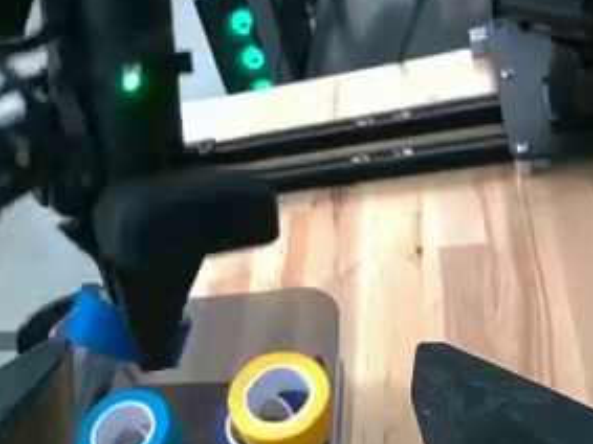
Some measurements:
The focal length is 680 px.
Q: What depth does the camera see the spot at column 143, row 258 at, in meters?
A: Somewhere near 0.228 m.
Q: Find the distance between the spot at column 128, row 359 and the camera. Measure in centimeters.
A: The camera is 32.4 cm from the spot at column 128, row 359.
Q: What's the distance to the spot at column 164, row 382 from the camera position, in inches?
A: That's 19.3 in.
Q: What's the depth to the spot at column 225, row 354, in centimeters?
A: Maybe 46.3 cm.
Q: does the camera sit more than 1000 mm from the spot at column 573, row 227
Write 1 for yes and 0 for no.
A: 0
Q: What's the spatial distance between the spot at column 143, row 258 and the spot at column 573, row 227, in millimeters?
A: It comes to 380 mm.
